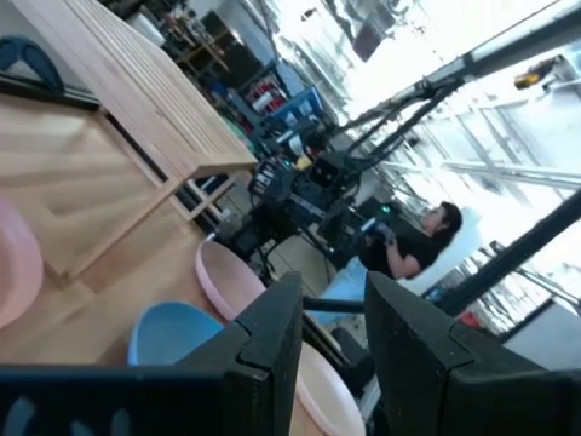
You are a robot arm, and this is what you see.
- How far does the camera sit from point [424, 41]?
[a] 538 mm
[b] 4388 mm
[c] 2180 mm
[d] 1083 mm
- [b] 4388 mm
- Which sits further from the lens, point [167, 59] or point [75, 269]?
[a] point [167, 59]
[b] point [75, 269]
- [a] point [167, 59]
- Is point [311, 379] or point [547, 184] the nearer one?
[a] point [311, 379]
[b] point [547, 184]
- [a] point [311, 379]
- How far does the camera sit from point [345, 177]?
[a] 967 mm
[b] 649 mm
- [b] 649 mm
